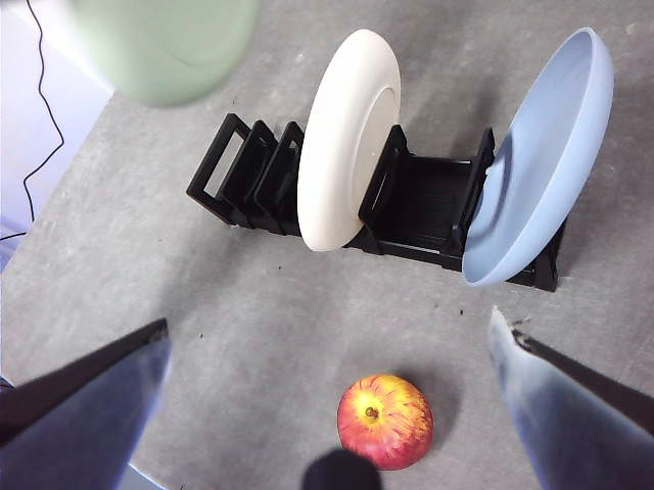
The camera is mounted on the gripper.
**Question:** Project the fingertip-to-apple vector onto the approach axis: how long is it in inches? Just the number.
**Answer:** 6.3

**Question:** how far should the hand go to the side and up or down to be in front of the apple
I need it in inches. Just the number. Count right and down as positive.
**Answer:** [+1.5, +6.9]

